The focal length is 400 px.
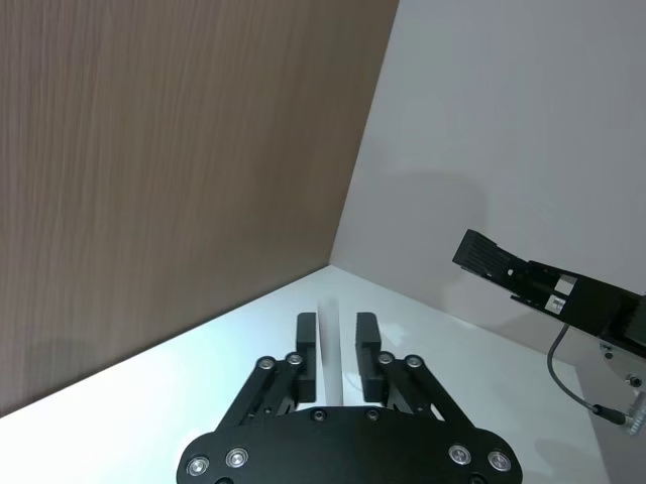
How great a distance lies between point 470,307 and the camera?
31.10 inches

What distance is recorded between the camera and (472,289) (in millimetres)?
781

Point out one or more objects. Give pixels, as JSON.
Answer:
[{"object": "straw", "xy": [329, 347]}]

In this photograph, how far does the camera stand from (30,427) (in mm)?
328

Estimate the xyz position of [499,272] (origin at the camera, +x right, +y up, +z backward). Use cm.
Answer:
(9.5, -1.5, -21.2)

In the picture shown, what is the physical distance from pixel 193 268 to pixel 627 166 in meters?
0.68

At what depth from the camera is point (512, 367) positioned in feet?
2.21

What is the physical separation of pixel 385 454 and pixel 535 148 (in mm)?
697

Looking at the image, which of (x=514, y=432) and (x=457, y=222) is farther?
(x=457, y=222)

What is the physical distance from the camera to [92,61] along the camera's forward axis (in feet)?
0.95

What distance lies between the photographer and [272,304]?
0.64 meters

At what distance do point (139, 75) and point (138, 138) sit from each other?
0.05m

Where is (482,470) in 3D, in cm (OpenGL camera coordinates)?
(4.4, -6.3, -10.8)

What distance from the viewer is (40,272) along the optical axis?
31.4cm

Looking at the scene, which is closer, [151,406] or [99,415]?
[99,415]

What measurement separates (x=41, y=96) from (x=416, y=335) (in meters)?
0.61

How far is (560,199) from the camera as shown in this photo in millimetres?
681

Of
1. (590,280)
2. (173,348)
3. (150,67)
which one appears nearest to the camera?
(590,280)
